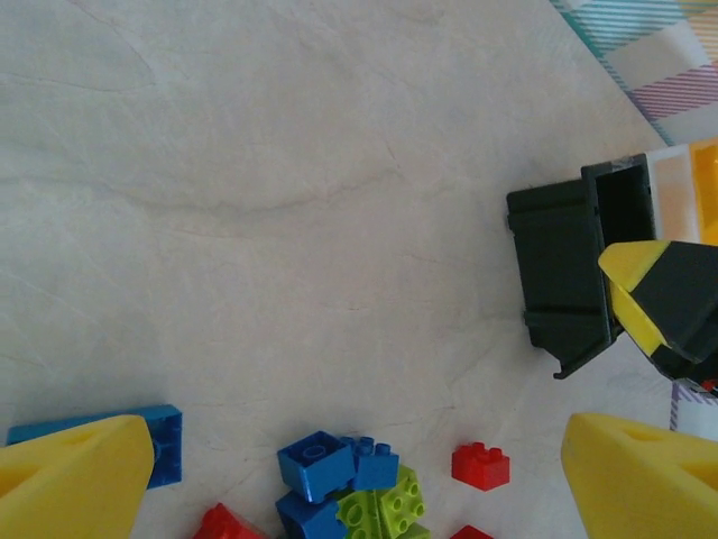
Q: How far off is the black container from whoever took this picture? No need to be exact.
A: 35 centimeters
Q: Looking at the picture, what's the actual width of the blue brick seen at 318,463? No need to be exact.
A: 4 centimeters
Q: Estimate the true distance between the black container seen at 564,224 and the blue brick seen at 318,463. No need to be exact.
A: 26 centimeters
